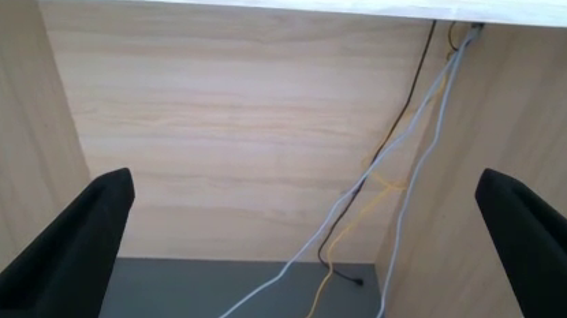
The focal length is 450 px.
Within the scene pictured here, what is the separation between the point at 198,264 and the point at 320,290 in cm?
34.8

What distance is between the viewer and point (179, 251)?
1.266 m

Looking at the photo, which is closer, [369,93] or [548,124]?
[548,124]

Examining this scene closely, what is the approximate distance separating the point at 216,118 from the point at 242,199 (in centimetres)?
25.0

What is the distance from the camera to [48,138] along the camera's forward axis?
0.843 meters

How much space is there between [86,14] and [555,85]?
0.750m

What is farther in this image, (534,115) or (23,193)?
(23,193)

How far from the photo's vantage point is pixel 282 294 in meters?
1.216

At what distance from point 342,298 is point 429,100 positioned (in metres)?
0.588

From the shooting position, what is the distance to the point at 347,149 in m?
1.036

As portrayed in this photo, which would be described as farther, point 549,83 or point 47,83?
point 47,83

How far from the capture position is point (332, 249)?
1.257m

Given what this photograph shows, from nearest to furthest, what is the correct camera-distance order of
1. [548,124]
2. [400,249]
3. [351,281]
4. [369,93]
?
[548,124] → [369,93] → [400,249] → [351,281]

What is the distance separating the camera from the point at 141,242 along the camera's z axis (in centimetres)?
123.6

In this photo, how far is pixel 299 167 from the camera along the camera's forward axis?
1.069 m

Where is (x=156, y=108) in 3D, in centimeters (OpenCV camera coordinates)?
(-26.1, -10.1, 95.6)

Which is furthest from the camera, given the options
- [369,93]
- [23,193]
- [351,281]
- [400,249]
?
[351,281]

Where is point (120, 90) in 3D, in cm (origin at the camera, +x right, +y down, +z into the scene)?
(-32.3, -13.4, 92.7)

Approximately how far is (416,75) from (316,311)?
2.124 feet

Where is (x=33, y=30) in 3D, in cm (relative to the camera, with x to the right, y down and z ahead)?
(-42.7, -21.8, 80.1)

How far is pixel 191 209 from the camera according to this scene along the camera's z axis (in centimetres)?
115.5

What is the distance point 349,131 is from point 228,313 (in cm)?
56.4

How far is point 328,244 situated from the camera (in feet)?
4.090
